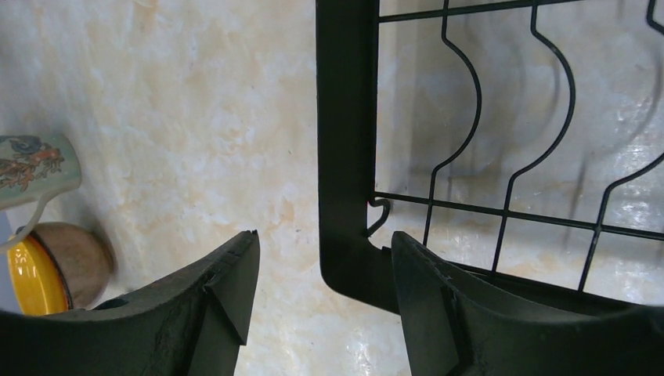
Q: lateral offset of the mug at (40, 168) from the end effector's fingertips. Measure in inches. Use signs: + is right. -12.9
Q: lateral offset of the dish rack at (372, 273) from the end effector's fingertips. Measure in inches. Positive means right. 0.9
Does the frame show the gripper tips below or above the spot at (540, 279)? above
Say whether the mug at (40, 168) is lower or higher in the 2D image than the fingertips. higher
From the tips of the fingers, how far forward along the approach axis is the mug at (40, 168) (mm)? 185
